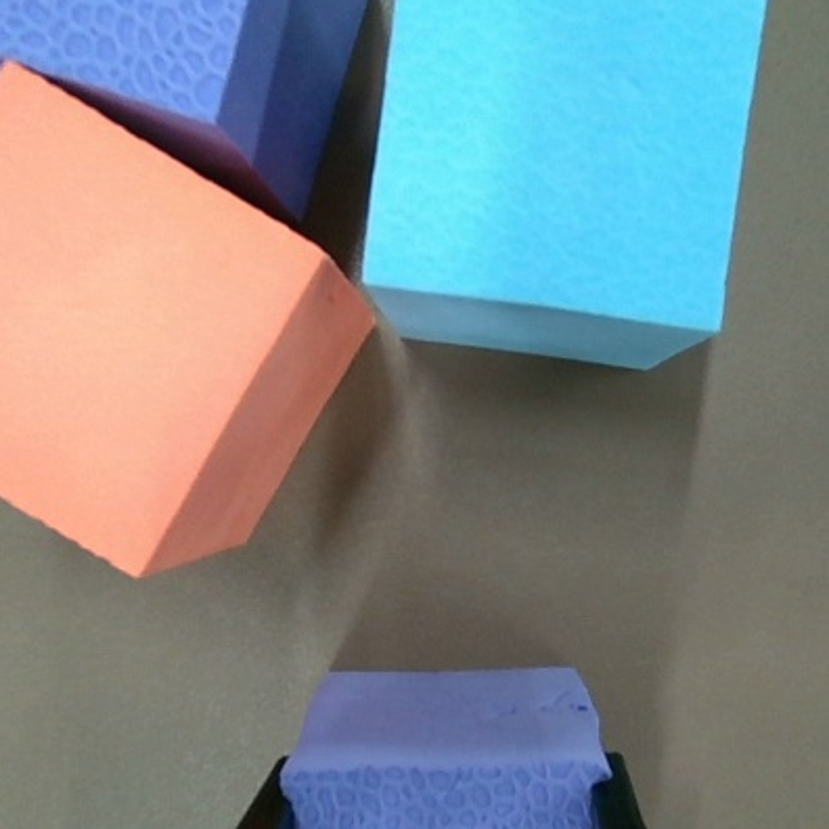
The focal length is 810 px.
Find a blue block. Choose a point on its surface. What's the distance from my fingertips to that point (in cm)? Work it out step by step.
Where the fingertips would meet: at (449, 792), depth ≈ 16.4 cm
Blue block: at (562, 149), depth ≈ 12.8 cm
Forward = object depth − fingertip depth = 12.8 − 16.4 = -3.6 cm
Right of the fingertips ≈ 2.0 cm
Down from the fingertips ≈ -11.5 cm
Straight-line distance = √(forward² + right² + down²) = √((-3.6)² + 2.0² + (-11.5)²) = 12.2 cm
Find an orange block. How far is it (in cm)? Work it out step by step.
Location: (91, 331)
Edges: (7, 499), (198, 177)
Span in the image = √((198 − 7)² + (499 − 177)²) = 374 px
Real span ≈ 6.1 cm
Depth = focal length × real span ÷ span in the image = 810 × 6.1 ÷ 374 = 13.2 cm
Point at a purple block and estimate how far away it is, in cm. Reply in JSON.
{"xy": [436, 786], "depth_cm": 13.5}
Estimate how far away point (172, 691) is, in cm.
19.1
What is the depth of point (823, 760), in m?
0.197
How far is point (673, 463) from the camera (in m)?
0.190
